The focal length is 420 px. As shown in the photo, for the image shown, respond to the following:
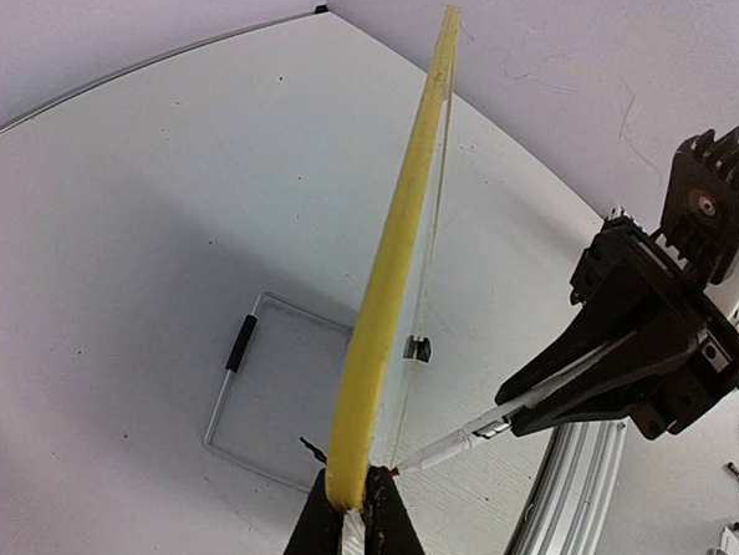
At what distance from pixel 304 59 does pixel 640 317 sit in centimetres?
64.8

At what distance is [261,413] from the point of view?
330 mm

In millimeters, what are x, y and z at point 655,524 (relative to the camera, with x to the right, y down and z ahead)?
(375, 325, 403)

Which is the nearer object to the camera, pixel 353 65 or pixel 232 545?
pixel 232 545

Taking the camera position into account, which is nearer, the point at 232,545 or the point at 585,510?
the point at 232,545

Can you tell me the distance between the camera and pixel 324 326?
0.40 m

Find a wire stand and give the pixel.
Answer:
[269, 386]

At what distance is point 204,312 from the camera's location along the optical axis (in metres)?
0.35

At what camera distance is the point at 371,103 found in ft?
2.06

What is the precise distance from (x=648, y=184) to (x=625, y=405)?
2.293 feet

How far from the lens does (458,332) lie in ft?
1.49

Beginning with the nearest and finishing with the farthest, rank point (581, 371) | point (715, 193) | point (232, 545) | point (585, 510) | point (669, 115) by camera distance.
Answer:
point (715, 193) → point (581, 371) → point (232, 545) → point (585, 510) → point (669, 115)

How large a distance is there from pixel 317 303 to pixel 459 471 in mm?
212

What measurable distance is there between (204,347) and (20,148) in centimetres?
32.8

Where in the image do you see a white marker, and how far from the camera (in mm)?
(468, 443), 153 mm

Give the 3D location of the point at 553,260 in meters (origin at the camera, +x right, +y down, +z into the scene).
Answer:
(0.276, -0.024, 0.596)

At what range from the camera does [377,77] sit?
26.81 inches

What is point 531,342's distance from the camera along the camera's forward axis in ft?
1.61

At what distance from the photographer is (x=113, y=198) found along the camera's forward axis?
1.225ft
